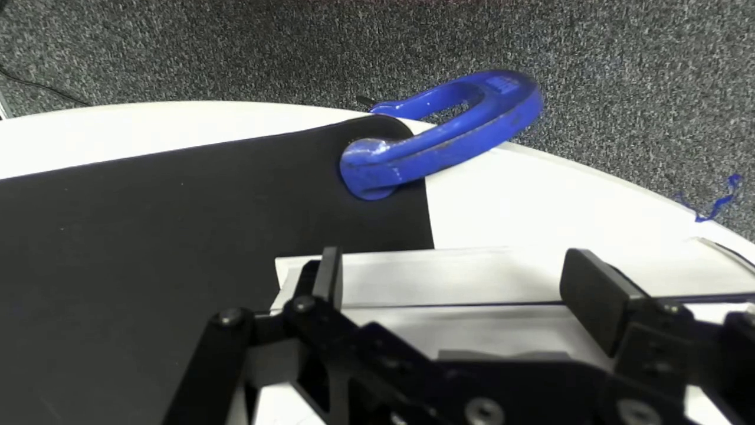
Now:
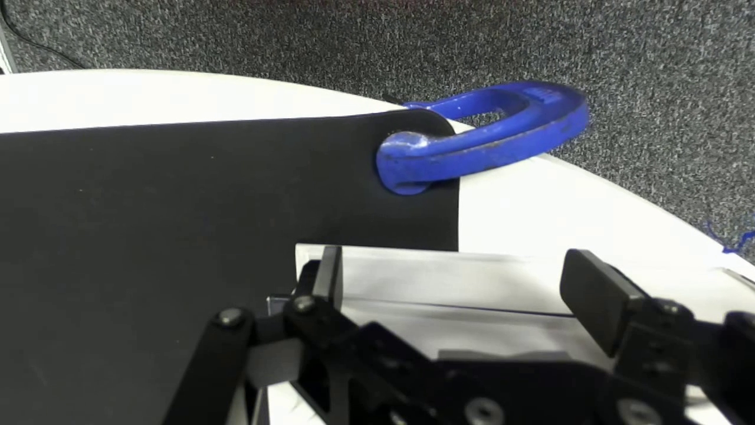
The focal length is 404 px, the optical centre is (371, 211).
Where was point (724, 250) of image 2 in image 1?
[697, 219]
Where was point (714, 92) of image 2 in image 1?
[703, 51]
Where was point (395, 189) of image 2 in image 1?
[362, 196]
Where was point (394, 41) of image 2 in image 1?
[375, 37]
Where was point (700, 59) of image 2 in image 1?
[685, 19]
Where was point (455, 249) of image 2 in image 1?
[432, 247]
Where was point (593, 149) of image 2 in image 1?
[586, 121]
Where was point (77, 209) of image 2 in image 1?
[61, 248]
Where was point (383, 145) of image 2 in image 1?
[345, 154]
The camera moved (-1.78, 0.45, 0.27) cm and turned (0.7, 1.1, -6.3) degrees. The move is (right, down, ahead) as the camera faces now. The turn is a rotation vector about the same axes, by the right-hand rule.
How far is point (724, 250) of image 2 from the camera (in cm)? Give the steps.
Match in image 1: (697, 219)
Lens distortion: small
Corrected for the turn = (697, 219) rotated by (-0.7, -1.1, 6.3) degrees = (682, 259)
Disparity in x = 682 − 724 = -42 px
Pixels from centre = 682 − 371 = 311 px
Depth = (focal length × move right − pixels from centre × move ahead) / disparity = (404 × (-1.78) − 311 × 0.27) / (-42) = (-719.12 − 83.97) / (-42) = -803.09 / (-42) = 19.1 cm
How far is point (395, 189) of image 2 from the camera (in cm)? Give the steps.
Match in image 1: (362, 196)
Lens distortion: small
Corrected for the turn = (362, 196) rotated by (-0.7, -1.1, 6.3) degrees = (356, 200)
Disparity in x = 356 − 395 = -39 px
Pixels from centre = 356 − 371 = -15 px
Depth = (focal length × move right − pixels from centre × move ahead) / disparity = (404 × (-1.78) − (-15) × 0.27) / (-39) = (-719.12 − (-4.05)) / (-39) = -715.07 / (-39) = 18.3 cm
